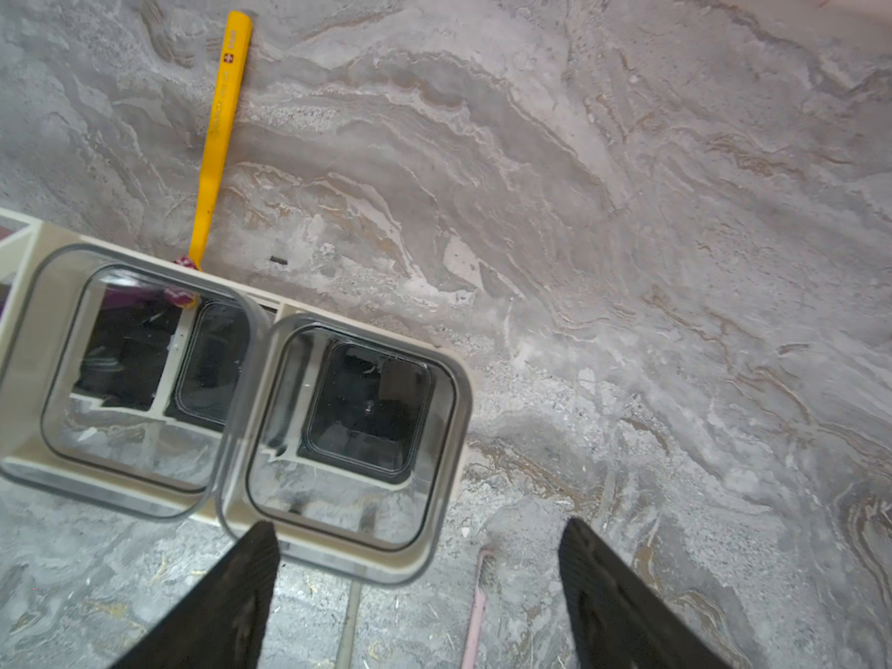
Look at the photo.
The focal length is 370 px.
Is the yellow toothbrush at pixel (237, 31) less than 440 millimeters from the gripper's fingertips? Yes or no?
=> Yes.
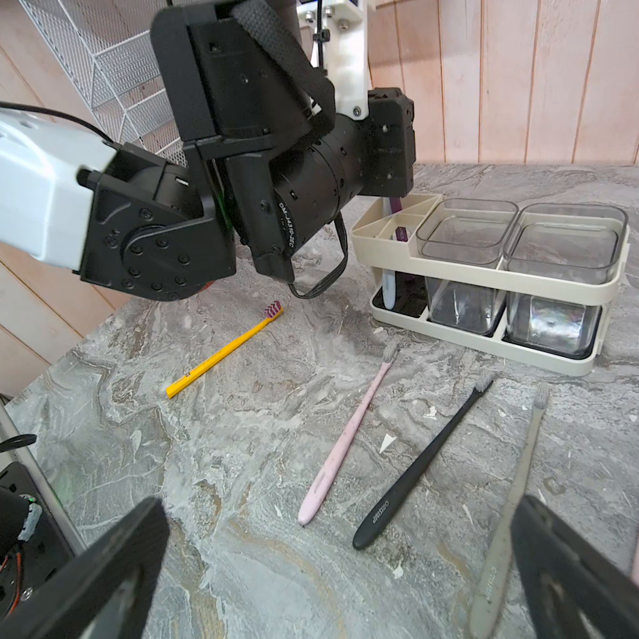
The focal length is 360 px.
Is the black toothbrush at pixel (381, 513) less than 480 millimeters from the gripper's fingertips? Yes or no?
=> Yes.
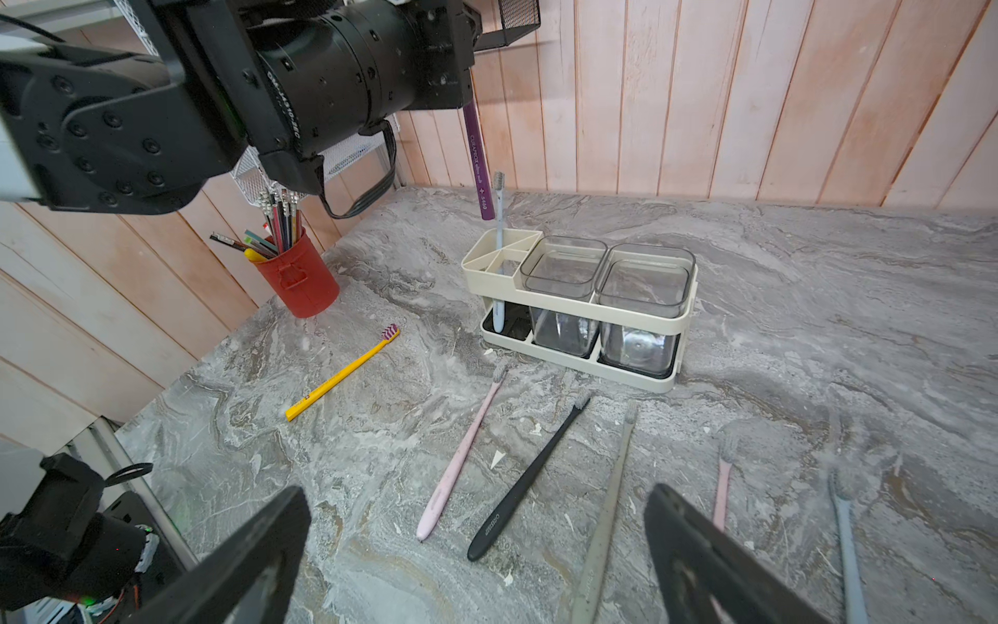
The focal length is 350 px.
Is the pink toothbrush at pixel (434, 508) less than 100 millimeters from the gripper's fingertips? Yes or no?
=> No.
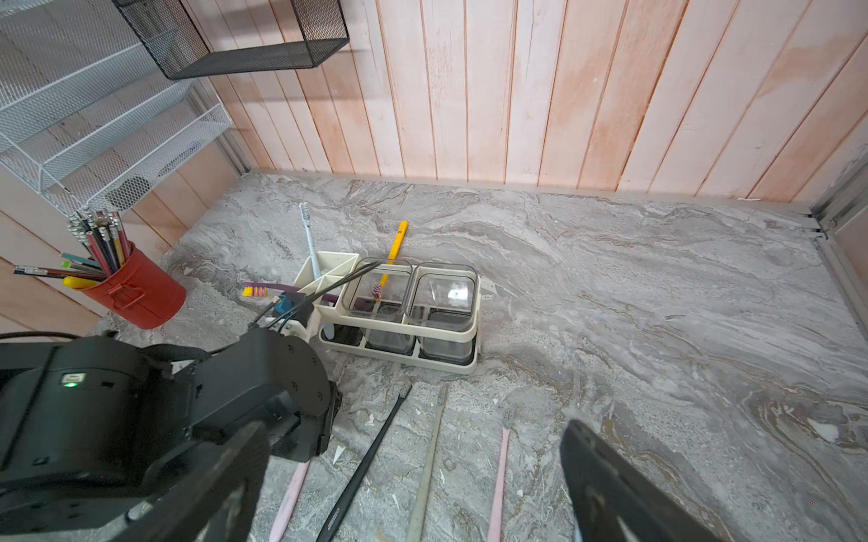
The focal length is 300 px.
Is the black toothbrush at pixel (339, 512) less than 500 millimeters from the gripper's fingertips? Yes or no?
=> Yes.
